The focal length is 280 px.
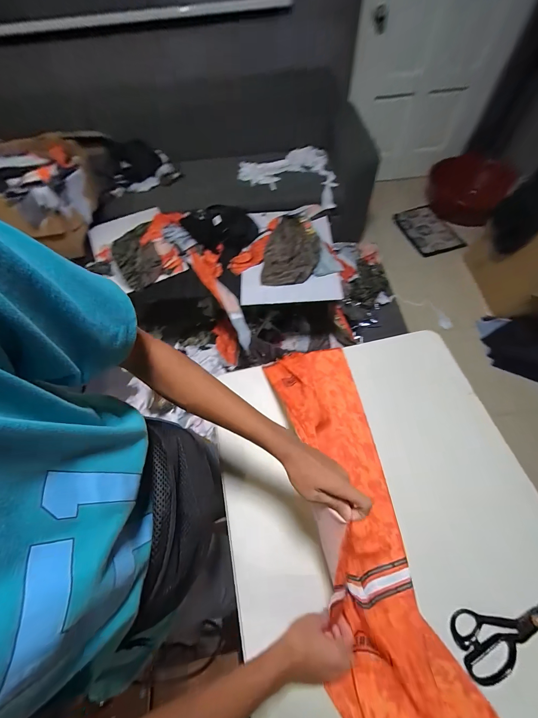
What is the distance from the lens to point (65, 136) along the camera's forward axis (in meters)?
1.507

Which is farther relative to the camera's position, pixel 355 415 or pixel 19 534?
pixel 355 415

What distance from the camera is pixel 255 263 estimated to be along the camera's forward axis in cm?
129.1

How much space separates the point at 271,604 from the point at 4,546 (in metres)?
0.432

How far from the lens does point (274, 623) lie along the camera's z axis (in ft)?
1.451

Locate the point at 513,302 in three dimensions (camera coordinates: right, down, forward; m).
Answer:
(1.375, -0.317, 1.572)

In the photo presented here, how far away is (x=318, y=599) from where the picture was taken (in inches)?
17.98

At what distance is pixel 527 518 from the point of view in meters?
0.538

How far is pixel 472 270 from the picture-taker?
1661mm

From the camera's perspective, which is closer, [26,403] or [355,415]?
[26,403]

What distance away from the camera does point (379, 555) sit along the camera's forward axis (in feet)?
1.637

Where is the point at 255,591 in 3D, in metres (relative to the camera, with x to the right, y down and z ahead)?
(-0.022, 0.385, 0.463)

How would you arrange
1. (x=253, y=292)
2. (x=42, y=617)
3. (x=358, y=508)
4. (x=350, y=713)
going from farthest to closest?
(x=253, y=292), (x=350, y=713), (x=358, y=508), (x=42, y=617)

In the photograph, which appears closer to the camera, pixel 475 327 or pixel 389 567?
pixel 389 567

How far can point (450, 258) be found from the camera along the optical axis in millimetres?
1890

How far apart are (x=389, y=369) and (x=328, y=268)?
2.255 feet

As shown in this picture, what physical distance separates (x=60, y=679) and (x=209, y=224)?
4.803ft

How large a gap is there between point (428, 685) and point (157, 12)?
106.54 inches

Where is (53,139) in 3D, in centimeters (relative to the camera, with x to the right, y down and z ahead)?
(-114.6, -117.2, 149.2)

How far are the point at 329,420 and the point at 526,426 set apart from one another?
1.670 metres

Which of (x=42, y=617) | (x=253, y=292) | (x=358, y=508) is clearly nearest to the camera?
(x=42, y=617)

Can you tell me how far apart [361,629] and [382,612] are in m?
0.050

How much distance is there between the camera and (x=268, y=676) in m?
0.347
